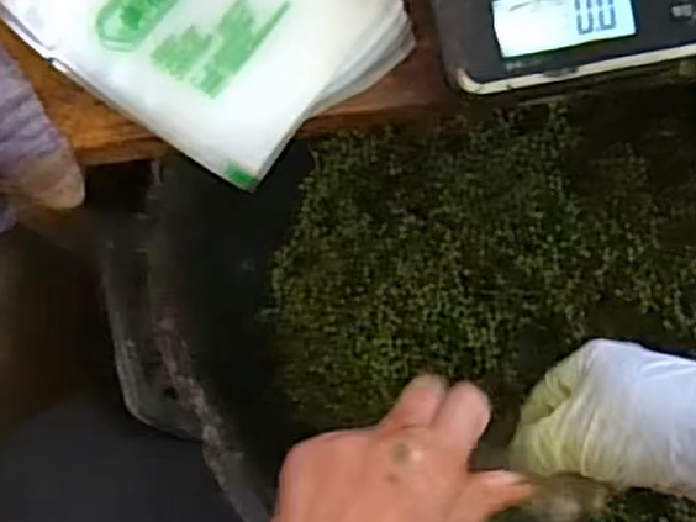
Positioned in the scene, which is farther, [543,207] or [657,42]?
[543,207]

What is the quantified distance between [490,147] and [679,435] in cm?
33.2

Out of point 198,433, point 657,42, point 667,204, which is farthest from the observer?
point 667,204

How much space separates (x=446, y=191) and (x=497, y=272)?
68 millimetres

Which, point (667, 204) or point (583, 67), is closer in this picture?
point (583, 67)

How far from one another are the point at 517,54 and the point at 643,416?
0.16 metres

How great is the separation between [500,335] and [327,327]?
0.384ft

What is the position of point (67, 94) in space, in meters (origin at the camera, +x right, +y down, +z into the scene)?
(-0.125, -0.076, 0.429)

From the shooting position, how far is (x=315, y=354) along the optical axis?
60.3cm

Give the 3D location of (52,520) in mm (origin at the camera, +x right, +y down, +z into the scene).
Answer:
(-142, 126, 479)

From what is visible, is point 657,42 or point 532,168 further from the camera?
point 532,168

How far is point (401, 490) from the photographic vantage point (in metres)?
0.35

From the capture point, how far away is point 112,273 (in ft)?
1.55

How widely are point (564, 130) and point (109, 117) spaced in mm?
347

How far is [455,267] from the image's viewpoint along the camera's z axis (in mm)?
630

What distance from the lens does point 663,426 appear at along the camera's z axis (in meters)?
0.35

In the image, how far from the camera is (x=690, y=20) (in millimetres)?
382

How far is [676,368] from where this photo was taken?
37.7cm

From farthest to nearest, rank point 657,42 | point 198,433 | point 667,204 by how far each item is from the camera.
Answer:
point 667,204 > point 198,433 > point 657,42

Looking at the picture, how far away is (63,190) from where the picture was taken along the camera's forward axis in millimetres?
420

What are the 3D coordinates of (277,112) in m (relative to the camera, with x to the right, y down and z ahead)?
(-0.030, -0.066, 0.405)

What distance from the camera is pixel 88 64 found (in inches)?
16.24

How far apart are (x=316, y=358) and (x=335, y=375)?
1.7 cm
